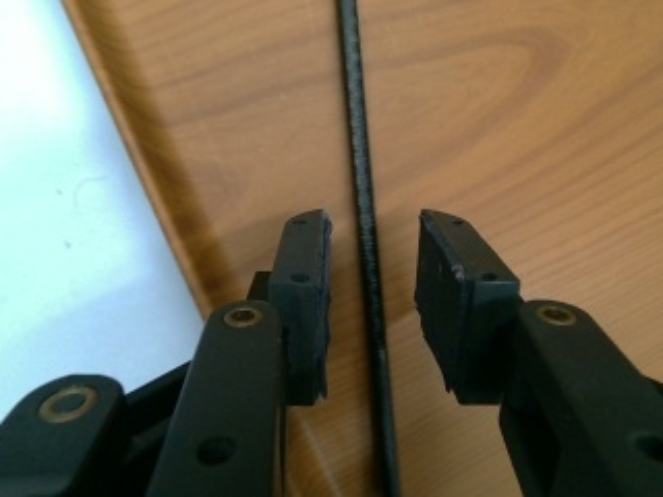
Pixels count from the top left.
> How far back from the lens is the surface at (253, 148)?
approx. 114 mm
> From this vantage point, how far off is the surface at (146, 398)?
approx. 66 mm
> How far off is the surface at (1, 102) from whoever took this picture?
approx. 112 mm
> What's the range from the camera to the surface at (608, 191)?
approx. 126 mm
> i need the depth for the surface at (61, 247)
approx. 111 mm
